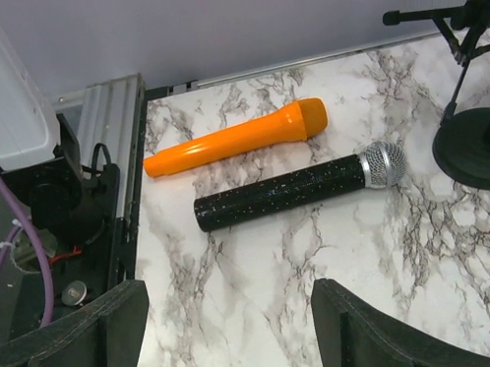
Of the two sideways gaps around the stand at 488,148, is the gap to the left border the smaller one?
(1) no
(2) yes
(1)

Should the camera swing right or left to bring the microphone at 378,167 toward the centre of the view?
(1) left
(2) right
(2)

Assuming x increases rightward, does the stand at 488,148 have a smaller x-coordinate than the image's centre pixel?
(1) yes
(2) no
(2)

